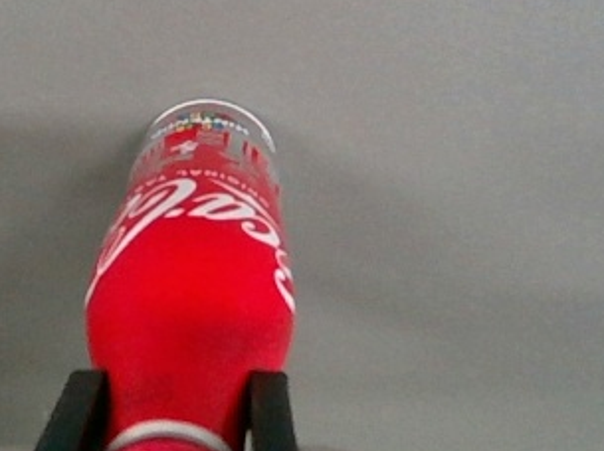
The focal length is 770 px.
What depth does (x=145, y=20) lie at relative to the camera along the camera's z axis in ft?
0.86

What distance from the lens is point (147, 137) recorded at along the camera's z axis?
271 millimetres

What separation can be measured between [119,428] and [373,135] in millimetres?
181

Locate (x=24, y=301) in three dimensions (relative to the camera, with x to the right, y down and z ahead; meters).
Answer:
(-0.112, 0.031, 0.301)

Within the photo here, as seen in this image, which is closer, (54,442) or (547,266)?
(54,442)

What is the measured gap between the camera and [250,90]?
0.28 m

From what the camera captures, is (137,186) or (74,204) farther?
(74,204)

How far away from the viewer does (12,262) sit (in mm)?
294

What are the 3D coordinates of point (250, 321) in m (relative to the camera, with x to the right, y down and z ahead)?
(-0.011, 0.020, 0.165)

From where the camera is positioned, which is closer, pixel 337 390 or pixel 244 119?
pixel 244 119

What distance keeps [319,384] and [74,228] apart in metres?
0.12

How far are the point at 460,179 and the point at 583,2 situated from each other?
7.7 centimetres

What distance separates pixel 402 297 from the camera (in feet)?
1.05

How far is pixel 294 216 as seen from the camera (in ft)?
0.98

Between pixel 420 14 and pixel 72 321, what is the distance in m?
0.18

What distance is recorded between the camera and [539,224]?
313 millimetres

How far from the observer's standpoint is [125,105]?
27.4cm

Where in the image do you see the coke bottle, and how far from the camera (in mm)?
[191, 293], 163 mm
